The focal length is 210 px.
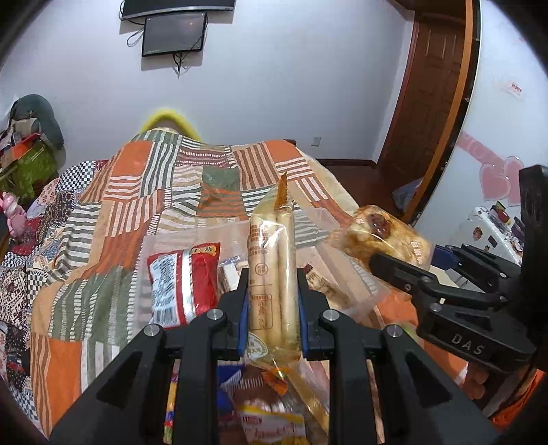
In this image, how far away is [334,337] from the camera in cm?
6.7

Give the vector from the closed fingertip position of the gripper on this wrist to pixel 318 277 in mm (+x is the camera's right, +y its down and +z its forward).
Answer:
(48, 27, 93)

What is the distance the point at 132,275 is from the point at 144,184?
0.332 metres

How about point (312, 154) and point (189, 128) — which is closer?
point (189, 128)

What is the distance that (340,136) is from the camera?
6.133 ft

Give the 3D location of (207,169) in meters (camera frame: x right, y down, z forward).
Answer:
(-0.188, -0.145, 0.559)

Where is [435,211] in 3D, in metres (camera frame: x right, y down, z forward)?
(1.019, -0.068, 1.055)

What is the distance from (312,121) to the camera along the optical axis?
166.7 centimetres

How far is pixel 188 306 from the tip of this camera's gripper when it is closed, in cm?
9.0

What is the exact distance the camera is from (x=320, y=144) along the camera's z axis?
6.087 ft

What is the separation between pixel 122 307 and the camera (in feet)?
0.728

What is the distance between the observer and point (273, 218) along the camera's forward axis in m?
0.111

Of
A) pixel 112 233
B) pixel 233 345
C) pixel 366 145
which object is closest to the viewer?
pixel 233 345

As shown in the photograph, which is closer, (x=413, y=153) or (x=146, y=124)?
(x=146, y=124)

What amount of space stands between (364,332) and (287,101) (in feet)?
5.618

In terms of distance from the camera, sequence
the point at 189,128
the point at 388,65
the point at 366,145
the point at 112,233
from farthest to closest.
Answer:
the point at 366,145
the point at 388,65
the point at 189,128
the point at 112,233

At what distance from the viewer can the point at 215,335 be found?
0.230 ft

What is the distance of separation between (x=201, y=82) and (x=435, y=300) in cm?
155.1

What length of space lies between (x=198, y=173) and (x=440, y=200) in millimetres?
1319

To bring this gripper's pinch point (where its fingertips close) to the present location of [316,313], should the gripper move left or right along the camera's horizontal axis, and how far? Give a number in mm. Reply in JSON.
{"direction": "right", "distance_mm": 18}

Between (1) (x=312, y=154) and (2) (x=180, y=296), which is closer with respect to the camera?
(2) (x=180, y=296)

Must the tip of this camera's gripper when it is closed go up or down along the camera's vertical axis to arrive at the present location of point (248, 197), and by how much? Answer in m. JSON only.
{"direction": "up", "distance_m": 0.099}

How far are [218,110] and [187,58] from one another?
46.6cm

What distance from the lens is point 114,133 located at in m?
1.068

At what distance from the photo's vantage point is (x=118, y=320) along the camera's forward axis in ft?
0.675

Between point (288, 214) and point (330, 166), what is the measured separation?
2086 mm

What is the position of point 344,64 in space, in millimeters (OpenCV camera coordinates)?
(595, -1342, 1350)
